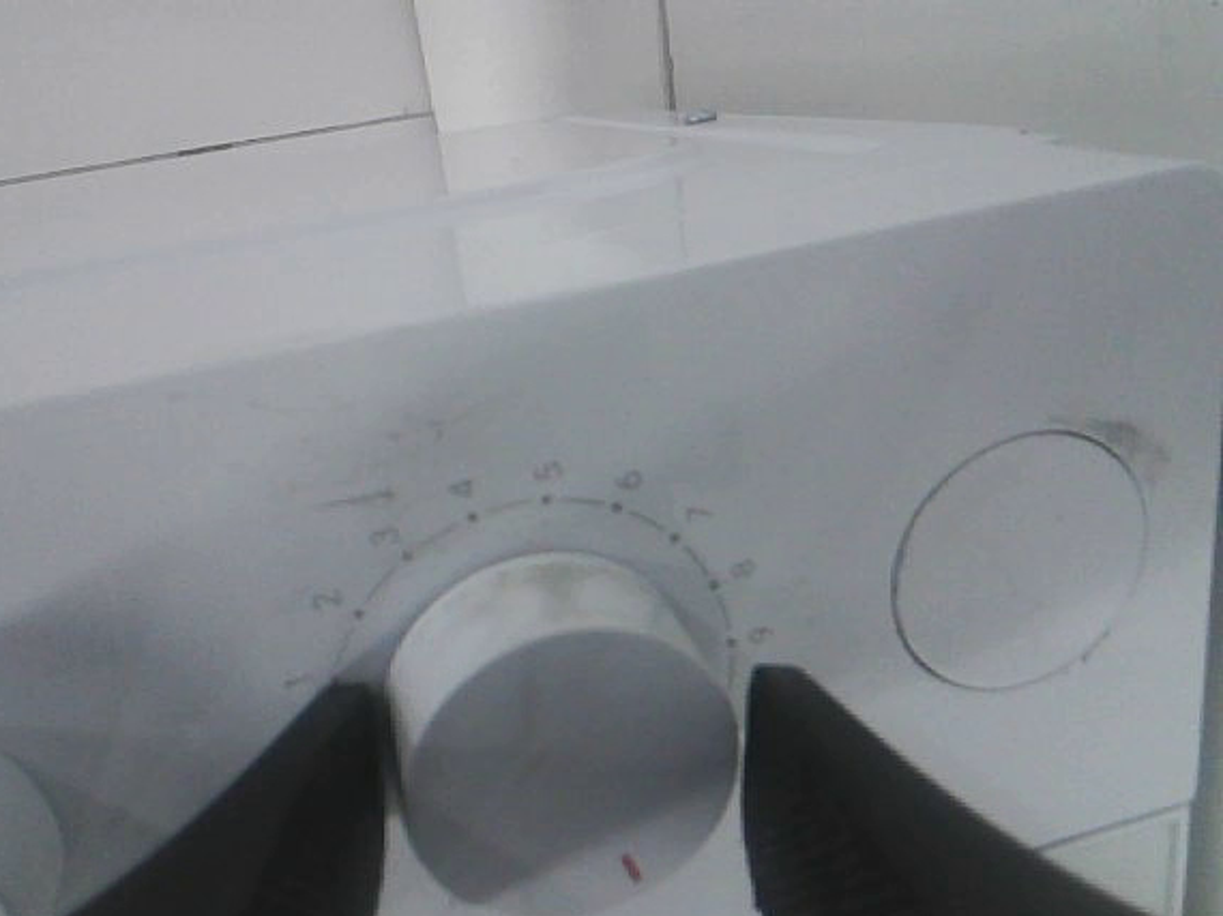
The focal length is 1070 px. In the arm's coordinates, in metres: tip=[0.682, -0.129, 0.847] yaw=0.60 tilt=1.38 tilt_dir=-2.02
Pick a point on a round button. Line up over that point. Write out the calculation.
Round button: at (1020, 558)
Going straight down, the gripper lands at: (539, 755)
Offset right in the image ≈ -0.010 m, after correcting for the viewing angle (in raw pixels, the point is right of the landing spot)
Offset up in the image ≈ 0.005 m
Image right, in the arm's axes = (cos(yaw), sin(yaw)) = (cos(0.60), sin(0.60)) = (0.825, 0.565)
Image up, in the arm's axes = (-sin(yaw), cos(yaw)) = (-0.565, 0.825)
Move = offset right × image right + offset up × image up = -0.010 × (0.825, 0.565) + 0.005 × (-0.565, 0.825) = (-0.011, -0.002) m
New position = tip + move = (0.682, -0.129) + (-0.011, -0.002) = (0.671, -0.131) m
Length of the move = √((-0.011)² + (-0.002)²) = 0.011 m
Lined up to begin with (within 0.02 m)? 0.011 < 0.02, so yes
